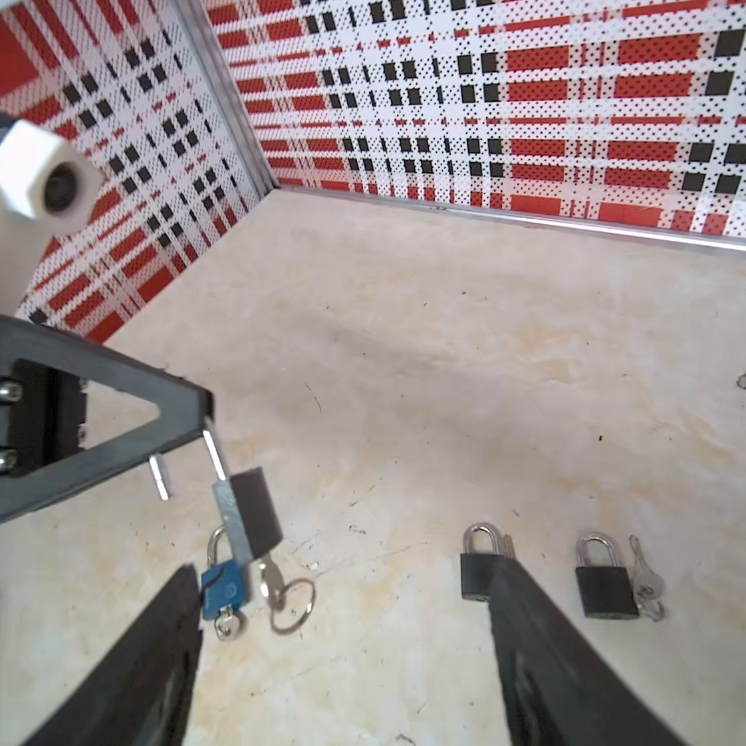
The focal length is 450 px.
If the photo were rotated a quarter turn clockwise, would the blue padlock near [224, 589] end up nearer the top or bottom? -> Top
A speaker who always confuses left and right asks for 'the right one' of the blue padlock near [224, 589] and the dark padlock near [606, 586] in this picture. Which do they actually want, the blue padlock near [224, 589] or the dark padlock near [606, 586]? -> The blue padlock
